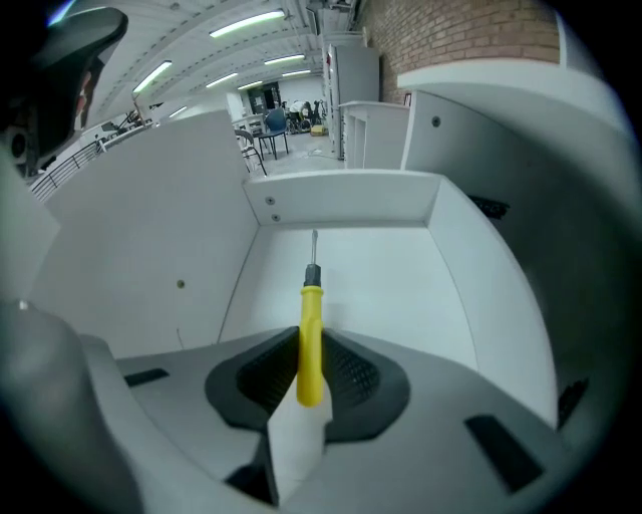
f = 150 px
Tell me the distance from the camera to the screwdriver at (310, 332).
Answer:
10.6 cm
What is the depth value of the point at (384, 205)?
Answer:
20.5 cm
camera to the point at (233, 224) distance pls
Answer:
18.7 cm
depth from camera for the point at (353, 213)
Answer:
22.0 cm
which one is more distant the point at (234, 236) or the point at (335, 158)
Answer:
the point at (335, 158)
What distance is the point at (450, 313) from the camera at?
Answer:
13.8 cm
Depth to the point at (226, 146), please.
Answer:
15.3 cm
